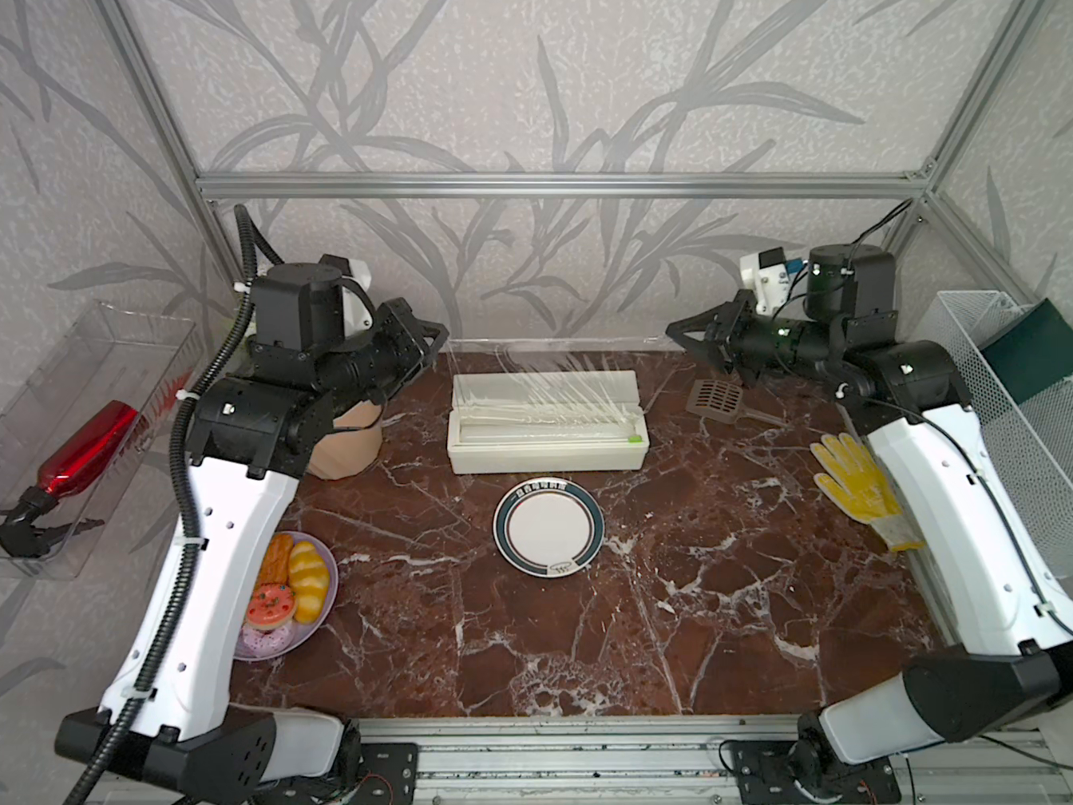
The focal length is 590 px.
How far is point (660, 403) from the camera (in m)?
1.149
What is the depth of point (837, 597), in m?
0.905
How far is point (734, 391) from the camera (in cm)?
113.9
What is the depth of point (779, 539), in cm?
96.5
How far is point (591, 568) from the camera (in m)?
0.937
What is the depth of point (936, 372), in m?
0.471
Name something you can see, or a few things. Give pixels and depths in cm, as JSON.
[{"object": "white plate green rim", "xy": [549, 526], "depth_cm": 97.5}]
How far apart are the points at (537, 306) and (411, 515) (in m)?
0.482
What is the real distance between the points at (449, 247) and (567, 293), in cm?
24.5
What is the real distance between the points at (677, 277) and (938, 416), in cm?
72.5
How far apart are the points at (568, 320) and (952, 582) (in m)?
0.860
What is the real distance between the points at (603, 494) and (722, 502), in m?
0.205
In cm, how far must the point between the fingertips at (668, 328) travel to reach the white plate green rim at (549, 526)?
43.1
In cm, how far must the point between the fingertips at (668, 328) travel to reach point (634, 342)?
4.7
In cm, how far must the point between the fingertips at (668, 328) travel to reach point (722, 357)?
9.4
